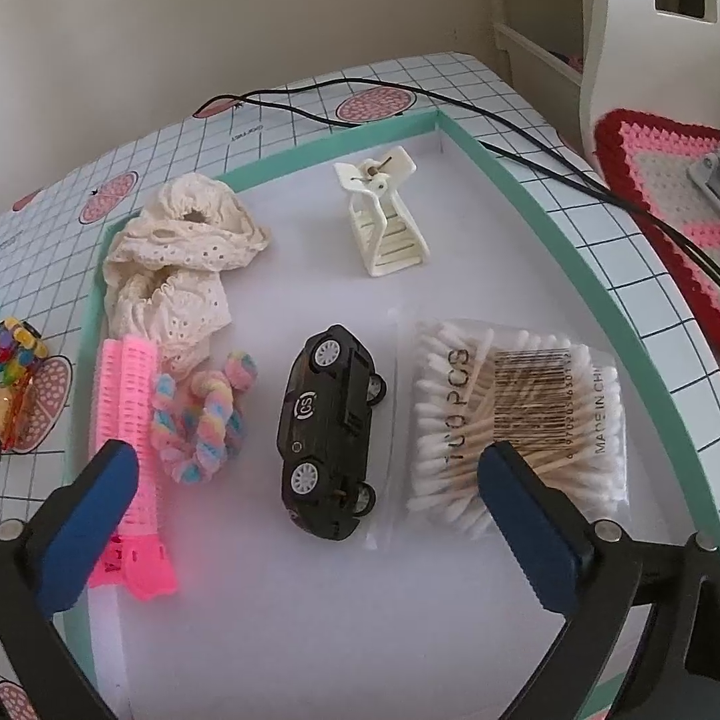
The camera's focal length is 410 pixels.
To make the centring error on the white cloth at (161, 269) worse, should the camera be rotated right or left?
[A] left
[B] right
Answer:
[B]
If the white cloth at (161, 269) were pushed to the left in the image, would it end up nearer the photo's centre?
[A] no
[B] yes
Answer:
[A]
